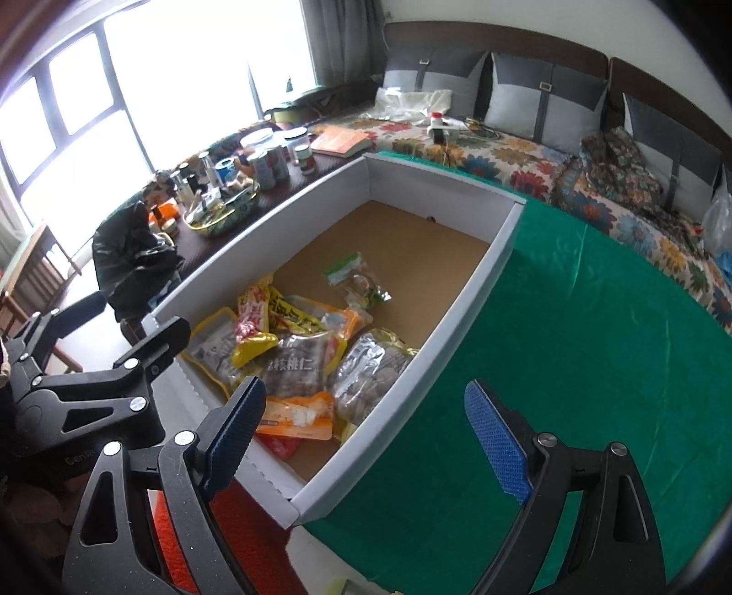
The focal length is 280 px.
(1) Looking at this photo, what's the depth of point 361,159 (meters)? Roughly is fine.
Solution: 0.48 m.
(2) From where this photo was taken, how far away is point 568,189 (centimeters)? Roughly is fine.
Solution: 66 cm.
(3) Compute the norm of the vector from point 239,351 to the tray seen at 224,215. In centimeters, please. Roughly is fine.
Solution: 49 cm.
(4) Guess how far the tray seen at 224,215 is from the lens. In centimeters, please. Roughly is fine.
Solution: 64 cm.
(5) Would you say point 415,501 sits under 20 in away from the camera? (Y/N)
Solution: Y.
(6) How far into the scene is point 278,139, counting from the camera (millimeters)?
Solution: 806 mm.
